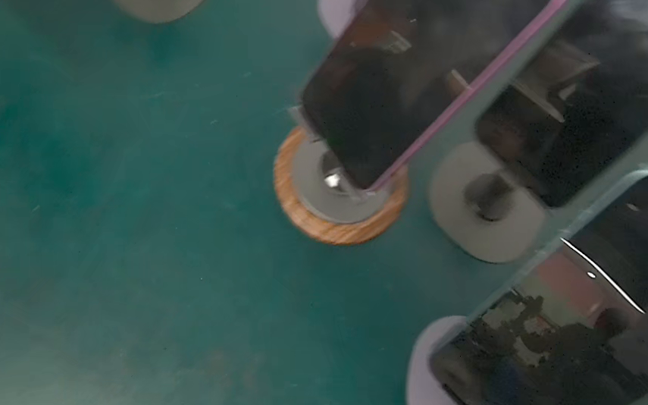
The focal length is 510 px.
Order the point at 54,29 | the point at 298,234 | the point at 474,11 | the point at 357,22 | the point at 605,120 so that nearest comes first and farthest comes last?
1. the point at 474,11
2. the point at 357,22
3. the point at 605,120
4. the point at 298,234
5. the point at 54,29

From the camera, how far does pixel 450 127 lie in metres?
0.391

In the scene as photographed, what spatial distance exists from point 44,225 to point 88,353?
8.3 centimetres

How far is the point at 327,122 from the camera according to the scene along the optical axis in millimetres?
289

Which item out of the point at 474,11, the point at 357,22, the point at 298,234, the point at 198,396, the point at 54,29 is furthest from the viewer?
the point at 54,29

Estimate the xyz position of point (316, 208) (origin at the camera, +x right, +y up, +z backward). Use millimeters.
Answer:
(-5, -3, -344)

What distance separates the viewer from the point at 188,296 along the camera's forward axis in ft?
1.061

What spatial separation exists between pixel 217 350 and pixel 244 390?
0.028 metres

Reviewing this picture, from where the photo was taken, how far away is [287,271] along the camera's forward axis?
0.337 m

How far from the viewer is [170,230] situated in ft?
1.102

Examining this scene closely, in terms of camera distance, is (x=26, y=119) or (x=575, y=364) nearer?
(x=575, y=364)

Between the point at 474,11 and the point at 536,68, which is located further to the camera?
the point at 536,68

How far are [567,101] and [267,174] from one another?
0.192 meters

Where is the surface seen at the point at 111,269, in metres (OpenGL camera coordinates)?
(-0.134, -0.039, -0.322)

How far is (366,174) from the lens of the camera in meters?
0.282

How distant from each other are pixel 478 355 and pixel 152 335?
0.189m

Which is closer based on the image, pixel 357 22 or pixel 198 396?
pixel 357 22

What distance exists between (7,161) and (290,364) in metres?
0.226

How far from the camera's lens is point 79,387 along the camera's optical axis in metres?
0.298

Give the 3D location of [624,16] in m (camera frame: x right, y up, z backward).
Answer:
(0.155, 0.090, -0.264)

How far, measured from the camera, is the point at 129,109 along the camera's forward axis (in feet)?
1.185

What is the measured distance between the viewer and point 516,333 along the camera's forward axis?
0.237 metres

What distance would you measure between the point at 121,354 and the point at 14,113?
176 millimetres
